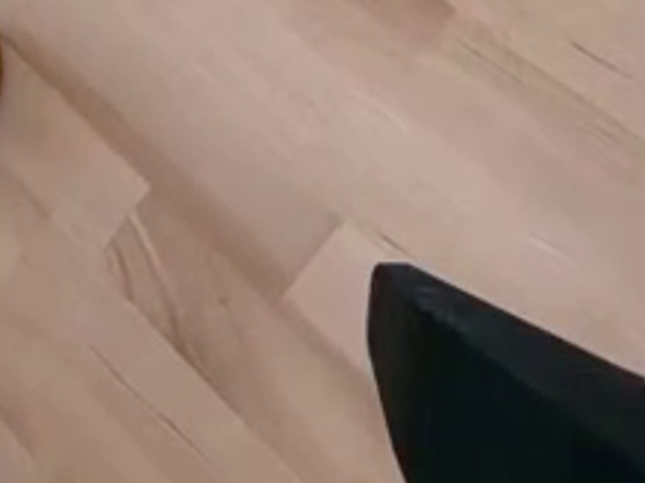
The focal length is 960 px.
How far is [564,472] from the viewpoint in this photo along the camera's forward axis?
7.8 centimetres

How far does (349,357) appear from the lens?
1.323 ft

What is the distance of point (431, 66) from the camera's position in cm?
39.7

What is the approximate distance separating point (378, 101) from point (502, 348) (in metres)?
0.321

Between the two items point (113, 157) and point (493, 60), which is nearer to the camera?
point (493, 60)

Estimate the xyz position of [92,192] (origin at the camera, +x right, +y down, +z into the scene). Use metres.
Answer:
(-0.108, -0.022, 0.446)

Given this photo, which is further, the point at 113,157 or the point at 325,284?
the point at 113,157

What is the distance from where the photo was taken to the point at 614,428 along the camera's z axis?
75mm

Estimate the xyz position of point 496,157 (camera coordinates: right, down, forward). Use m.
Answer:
(0.063, -0.033, 0.387)

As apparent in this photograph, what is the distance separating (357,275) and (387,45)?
0.310 feet

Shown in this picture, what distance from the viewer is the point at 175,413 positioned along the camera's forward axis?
42.7cm

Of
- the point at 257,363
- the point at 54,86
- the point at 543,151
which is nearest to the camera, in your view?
the point at 543,151

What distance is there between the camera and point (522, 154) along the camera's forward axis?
0.384 meters

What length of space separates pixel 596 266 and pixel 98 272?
0.688ft

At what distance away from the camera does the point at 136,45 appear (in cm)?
44.1

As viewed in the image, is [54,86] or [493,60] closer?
[493,60]

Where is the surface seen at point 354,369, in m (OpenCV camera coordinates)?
(0.011, 0.050, 0.402)

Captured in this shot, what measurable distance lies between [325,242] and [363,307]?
30 millimetres

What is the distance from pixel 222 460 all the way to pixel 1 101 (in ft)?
0.680

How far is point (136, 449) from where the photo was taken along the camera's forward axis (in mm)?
433

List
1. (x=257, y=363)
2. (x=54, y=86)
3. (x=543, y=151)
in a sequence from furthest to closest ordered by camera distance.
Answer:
(x=54, y=86) → (x=257, y=363) → (x=543, y=151)

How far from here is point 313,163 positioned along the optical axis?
41.0 centimetres

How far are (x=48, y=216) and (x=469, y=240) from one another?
0.197m
